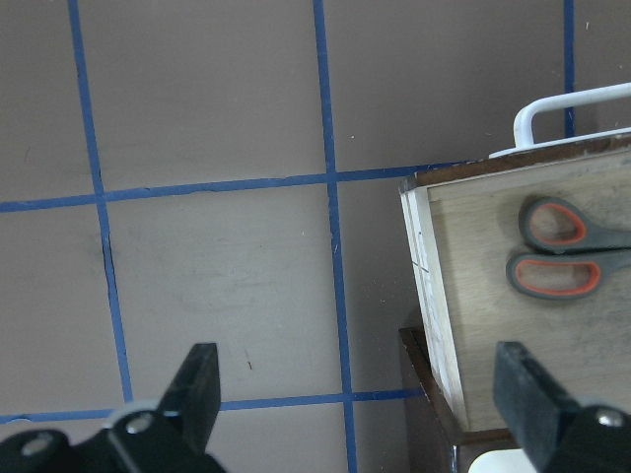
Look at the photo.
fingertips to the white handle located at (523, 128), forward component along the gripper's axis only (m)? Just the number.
0.18
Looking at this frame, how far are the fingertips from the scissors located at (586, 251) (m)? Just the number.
0.27
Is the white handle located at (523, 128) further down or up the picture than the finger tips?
up
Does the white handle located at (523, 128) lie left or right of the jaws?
right
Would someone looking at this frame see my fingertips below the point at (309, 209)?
yes
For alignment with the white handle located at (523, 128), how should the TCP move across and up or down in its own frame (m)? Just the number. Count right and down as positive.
[0.12, -0.08]
